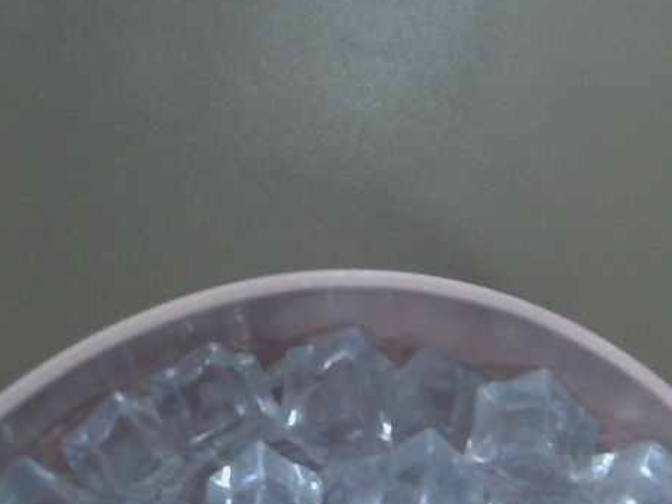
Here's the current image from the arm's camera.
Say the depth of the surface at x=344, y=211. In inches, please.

~9.2 inches

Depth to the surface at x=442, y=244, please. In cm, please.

~23.9 centimetres

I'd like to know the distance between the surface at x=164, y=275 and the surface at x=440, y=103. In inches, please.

~4.5 inches

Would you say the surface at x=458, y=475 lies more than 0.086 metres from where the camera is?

Yes

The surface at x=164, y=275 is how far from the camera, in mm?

~218 millimetres

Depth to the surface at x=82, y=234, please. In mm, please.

~214 millimetres

